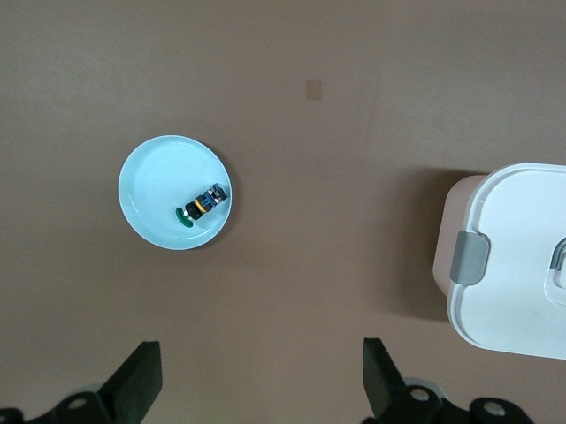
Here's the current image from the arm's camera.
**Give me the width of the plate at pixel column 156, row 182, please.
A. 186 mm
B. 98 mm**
A. 186 mm

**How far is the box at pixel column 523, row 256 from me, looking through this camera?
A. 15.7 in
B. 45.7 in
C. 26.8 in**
A. 15.7 in

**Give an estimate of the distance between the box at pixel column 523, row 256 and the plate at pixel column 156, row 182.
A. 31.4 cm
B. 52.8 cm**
B. 52.8 cm

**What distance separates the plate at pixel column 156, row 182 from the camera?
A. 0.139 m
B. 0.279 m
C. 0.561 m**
C. 0.561 m

